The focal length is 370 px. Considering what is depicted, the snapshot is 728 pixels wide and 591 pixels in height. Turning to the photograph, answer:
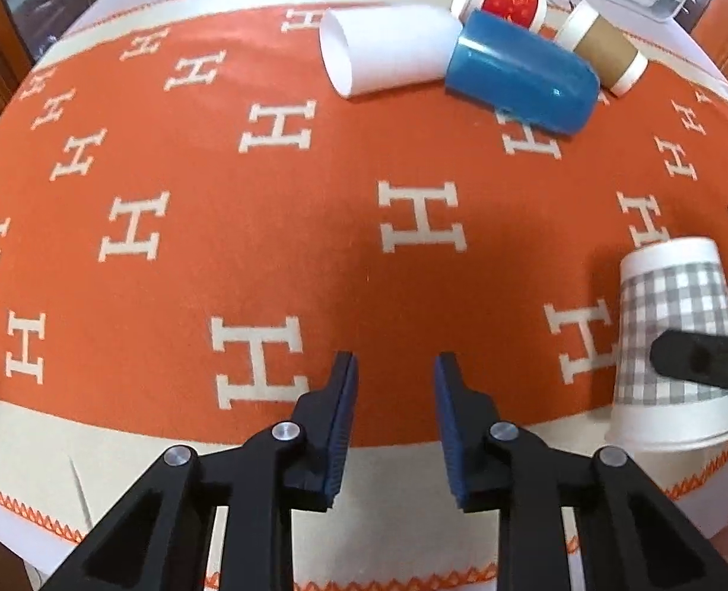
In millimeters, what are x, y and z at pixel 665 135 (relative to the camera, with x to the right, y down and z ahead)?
(293, -152, 239)

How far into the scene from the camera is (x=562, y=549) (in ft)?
0.14

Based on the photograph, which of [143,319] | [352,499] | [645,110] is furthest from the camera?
[645,110]

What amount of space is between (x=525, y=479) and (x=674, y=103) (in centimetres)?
46.0

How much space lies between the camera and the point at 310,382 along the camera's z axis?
0.17 m

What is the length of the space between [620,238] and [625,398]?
0.410 feet

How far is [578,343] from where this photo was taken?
0.573 feet

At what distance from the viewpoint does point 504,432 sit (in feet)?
0.26

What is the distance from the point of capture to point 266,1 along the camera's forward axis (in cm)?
27.6

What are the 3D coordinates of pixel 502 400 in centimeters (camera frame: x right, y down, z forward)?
(6.6, 5.3, 16.5)

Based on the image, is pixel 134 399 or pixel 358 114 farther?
pixel 358 114

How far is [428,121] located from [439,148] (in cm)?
2.5

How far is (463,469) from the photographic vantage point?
0.07 m

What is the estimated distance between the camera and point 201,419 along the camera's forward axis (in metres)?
0.16

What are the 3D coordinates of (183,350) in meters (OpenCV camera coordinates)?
(-0.091, 0.029, 0.167)

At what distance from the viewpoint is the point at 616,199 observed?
0.21 metres

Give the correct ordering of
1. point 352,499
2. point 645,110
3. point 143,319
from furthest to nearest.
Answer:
point 645,110, point 143,319, point 352,499

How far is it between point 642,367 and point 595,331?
0.202 ft

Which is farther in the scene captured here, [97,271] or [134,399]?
[97,271]

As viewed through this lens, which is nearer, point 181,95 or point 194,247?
point 194,247

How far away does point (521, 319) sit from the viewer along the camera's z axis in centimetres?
17.8

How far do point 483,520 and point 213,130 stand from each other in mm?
278
